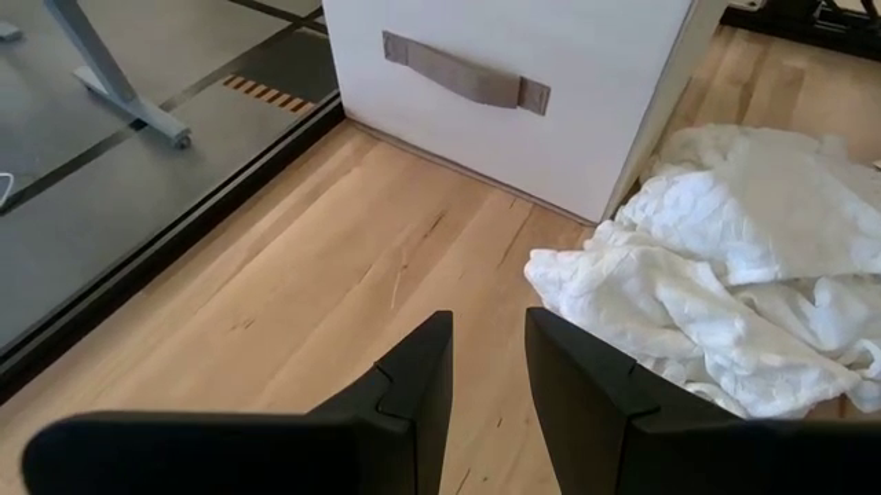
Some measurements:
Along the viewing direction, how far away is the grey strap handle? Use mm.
325
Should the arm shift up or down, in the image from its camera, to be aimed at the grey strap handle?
up
